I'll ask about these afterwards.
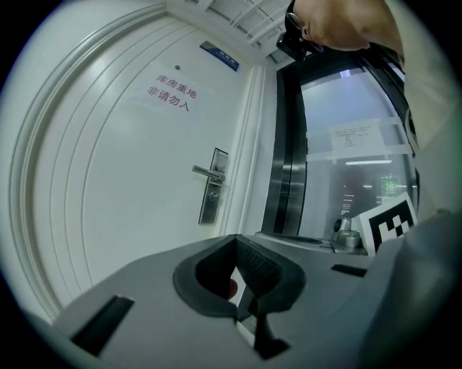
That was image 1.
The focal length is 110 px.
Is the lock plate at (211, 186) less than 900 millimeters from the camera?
yes
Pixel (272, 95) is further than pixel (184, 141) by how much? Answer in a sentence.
The depth of pixel (272, 95) minus the depth of pixel (184, 141) comes out to 336 millimeters.
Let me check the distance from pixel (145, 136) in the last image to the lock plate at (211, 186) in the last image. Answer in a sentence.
The Euclidean distance from pixel (145, 136) in the last image to the lock plate at (211, 186) in the last image measures 312 millimeters.
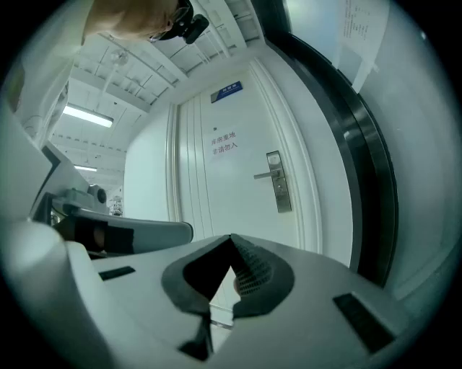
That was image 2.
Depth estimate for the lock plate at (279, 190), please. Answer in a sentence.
The estimated depth of the lock plate at (279, 190) from the camera is 543 millimeters.
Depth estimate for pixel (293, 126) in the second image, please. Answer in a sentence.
The camera is separated from pixel (293, 126) in the second image by 493 millimeters.
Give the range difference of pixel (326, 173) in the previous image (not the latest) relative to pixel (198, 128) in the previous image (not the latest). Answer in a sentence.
The camera's distance to pixel (326, 173) in the previous image (not the latest) is greater than its distance to pixel (198, 128) in the previous image (not the latest) by 108 millimeters.
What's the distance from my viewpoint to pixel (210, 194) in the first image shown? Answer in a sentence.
Judging by eye, pixel (210, 194) in the first image shown is 446 millimeters from the camera.
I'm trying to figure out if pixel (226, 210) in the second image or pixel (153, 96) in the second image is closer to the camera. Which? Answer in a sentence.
The nearer to the camera, of pixel (226, 210) in the second image and pixel (153, 96) in the second image, is pixel (226, 210) in the second image.
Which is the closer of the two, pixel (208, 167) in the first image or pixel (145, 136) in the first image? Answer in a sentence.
Comparing pixel (208, 167) in the first image with pixel (145, 136) in the first image, the nearer to the camera is pixel (145, 136) in the first image.
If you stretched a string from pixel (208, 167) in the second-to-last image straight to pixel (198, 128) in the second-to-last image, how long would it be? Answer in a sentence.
Taking depth into account, pixel (208, 167) in the second-to-last image and pixel (198, 128) in the second-to-last image are 169 millimeters apart.
